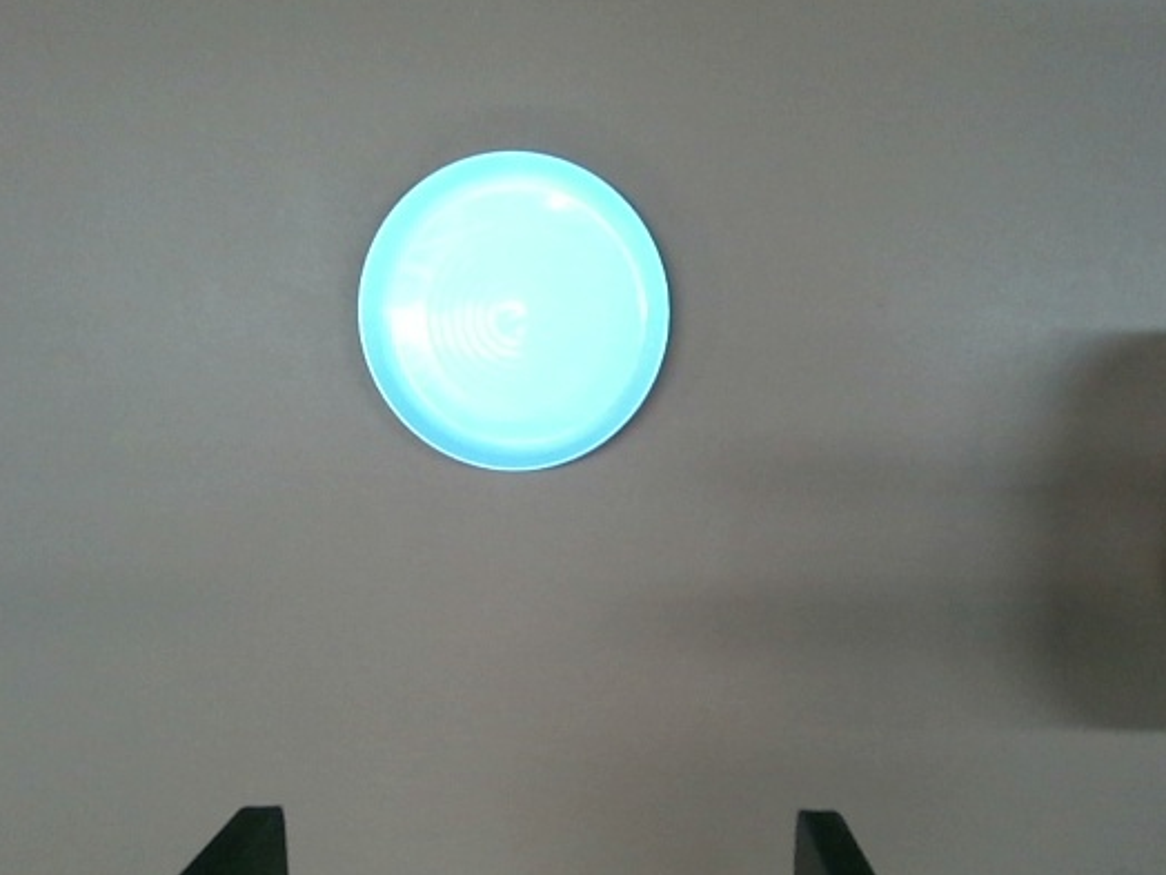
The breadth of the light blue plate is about 0.186 m.
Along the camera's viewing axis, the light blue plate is 0.523 m out.
